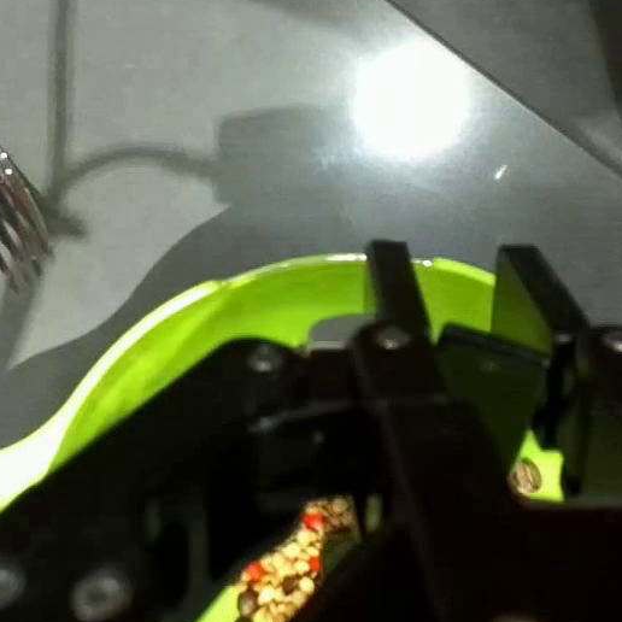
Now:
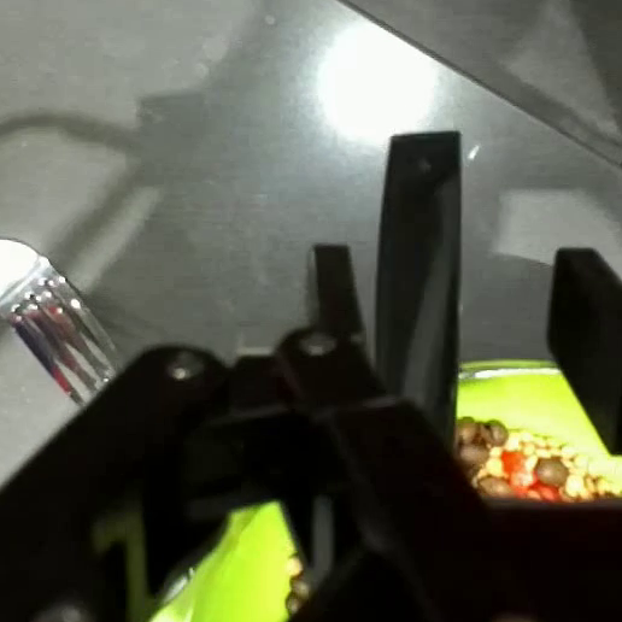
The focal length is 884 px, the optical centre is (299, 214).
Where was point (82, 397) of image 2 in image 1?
[13, 277]
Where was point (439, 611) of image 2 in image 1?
on the gripper
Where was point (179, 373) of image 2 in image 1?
on the gripper
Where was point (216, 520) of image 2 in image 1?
on the gripper
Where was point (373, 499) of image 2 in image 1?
on the gripper
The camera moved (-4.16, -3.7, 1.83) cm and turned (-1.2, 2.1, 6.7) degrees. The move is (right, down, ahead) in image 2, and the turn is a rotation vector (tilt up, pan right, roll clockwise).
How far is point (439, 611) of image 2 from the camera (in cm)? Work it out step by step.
Match in image 1: it moves with the camera, so can't triangulate
Depth ≈ 7.1 cm
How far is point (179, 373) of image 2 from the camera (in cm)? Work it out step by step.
Match in image 1: it moves with the camera, so can't triangulate
Depth ≈ 11.5 cm
